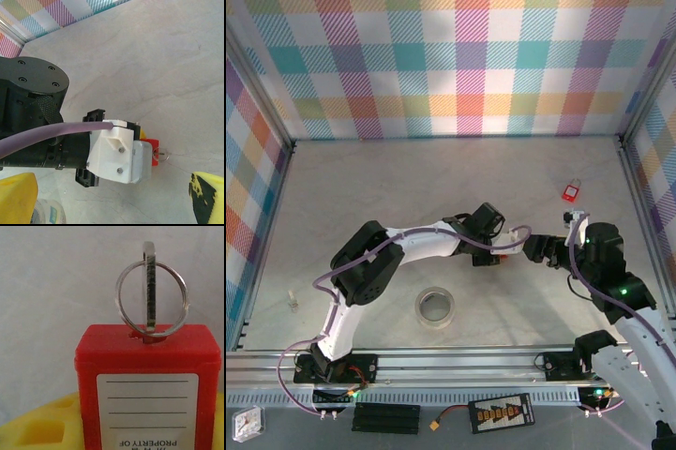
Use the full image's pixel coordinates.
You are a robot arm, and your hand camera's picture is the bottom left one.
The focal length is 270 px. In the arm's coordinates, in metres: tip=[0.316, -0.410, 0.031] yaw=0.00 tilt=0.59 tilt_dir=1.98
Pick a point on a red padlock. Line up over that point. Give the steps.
Red padlock: pixel (148, 396)
Where the gripper would land: (156, 402)
Offset right in the picture ≈ 0.006 m, after correcting for the viewing angle (in raw pixels, the point is left of the landing spot)
Offset up in the picture ≈ 0.011 m
Picture right, in the arm's axes = (cos(yaw), sin(yaw)) = (cos(0.00), sin(0.00)) = (1.000, 0.000)
Picture up, in the arm's axes = (-sin(yaw), cos(yaw)) = (0.000, 1.000)
Move = offset right * picture right + offset up * picture up = 0.006 * (1.000, 0.000) + 0.011 * (0.000, 1.000) = (0.006, 0.011) m
Goal = tip + move = (0.316, -0.410) + (0.006, 0.011) = (0.322, -0.399) m
Length of the move = sqrt(0.006^2 + 0.011^2) = 0.013 m
Lined up before moving (within 0.02 m)? 0.013 < 0.02, so yes
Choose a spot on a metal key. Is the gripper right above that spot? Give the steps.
Metal key: pixel (150, 292)
Where the gripper would land: (156, 402)
Offset right in the picture ≈ 0.008 m, after correcting for the viewing angle (in raw pixels, the point is left of the landing spot)
Offset up in the picture ≈ 0.037 m
Picture right, in the arm's axes = (cos(yaw), sin(yaw)) = (cos(0.00), sin(0.00)) = (1.000, 0.000)
Picture up, in the arm's axes = (-sin(yaw), cos(yaw)) = (0.000, 1.000)
Move = offset right * picture right + offset up * picture up = 0.008 * (1.000, 0.000) + 0.037 * (0.000, 1.000) = (0.008, 0.037) m
Goal = tip + move = (0.316, -0.410) + (0.008, 0.037) = (0.324, -0.373) m
Length of the move = sqrt(0.008^2 + 0.037^2) = 0.038 m
Lined up (within 0.02 m)? 0.038 >= 0.02, so no
